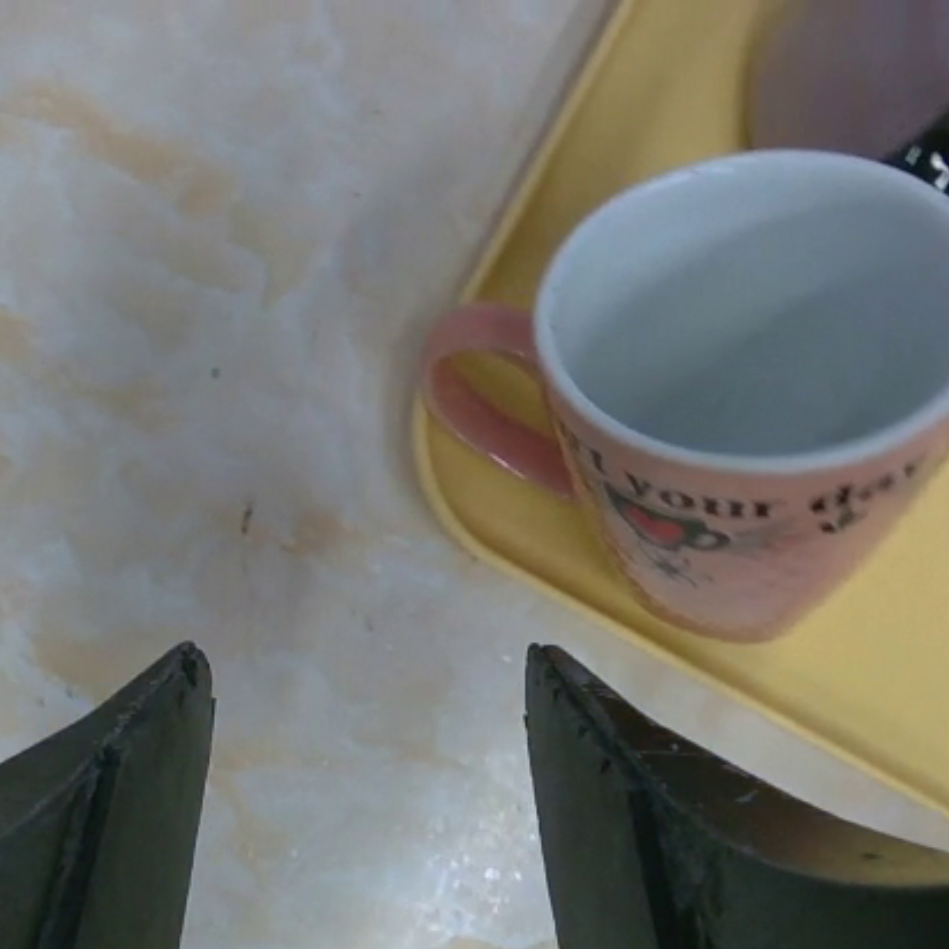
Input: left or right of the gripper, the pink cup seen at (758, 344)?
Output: Right.
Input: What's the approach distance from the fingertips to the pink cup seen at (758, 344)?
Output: About 7 cm.
